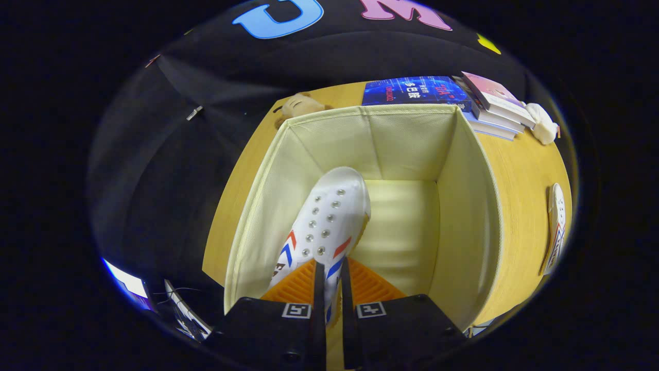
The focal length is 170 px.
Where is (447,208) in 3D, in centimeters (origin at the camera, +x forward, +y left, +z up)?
(18.8, -15.2, -2.5)

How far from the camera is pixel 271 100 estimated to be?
695 millimetres

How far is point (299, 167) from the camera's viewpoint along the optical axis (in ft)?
0.674

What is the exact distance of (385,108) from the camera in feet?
0.453

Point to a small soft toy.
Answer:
(301, 105)

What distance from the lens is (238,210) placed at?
1.311ft

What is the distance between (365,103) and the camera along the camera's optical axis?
354mm

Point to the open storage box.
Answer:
(479,205)

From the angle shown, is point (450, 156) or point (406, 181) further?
point (406, 181)

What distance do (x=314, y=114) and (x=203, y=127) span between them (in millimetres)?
898

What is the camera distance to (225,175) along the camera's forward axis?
0.804 m

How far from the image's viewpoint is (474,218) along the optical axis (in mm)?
103

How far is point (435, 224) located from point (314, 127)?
0.764ft

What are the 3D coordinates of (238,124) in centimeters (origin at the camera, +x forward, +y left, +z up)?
(80.5, 55.6, 45.6)

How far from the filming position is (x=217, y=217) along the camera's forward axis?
0.423 meters

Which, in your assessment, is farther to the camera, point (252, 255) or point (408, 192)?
point (408, 192)

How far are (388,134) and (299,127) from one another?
0.334ft

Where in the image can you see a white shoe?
(329,221)

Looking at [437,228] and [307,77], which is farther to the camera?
[307,77]

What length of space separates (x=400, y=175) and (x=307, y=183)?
0.486ft

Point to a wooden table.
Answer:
(520, 205)
